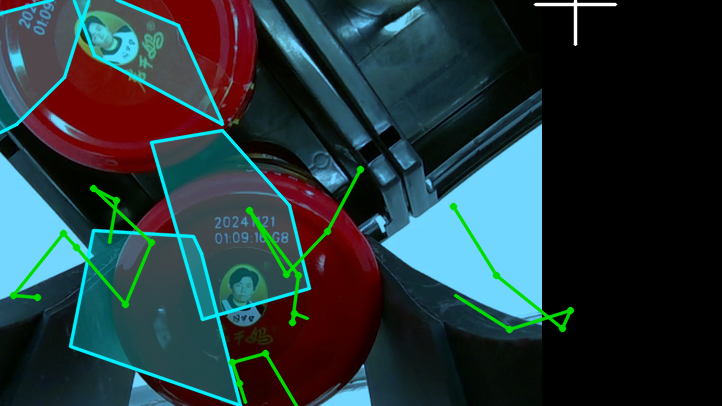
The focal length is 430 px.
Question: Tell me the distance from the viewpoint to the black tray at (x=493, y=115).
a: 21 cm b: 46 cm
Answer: a

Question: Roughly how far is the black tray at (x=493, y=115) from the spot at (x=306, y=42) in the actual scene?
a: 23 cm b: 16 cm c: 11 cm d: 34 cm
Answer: c

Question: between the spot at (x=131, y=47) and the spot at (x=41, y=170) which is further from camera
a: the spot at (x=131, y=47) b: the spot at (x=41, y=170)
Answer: b

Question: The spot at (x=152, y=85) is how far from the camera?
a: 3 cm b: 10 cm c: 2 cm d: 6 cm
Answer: b

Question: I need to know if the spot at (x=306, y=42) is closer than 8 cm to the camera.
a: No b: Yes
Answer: a

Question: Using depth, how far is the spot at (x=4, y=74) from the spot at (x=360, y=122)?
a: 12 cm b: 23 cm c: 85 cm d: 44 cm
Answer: a

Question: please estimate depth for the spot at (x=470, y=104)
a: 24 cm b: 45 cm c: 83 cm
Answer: a

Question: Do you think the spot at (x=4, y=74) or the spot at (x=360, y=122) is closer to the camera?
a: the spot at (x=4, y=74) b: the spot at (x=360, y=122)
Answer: a

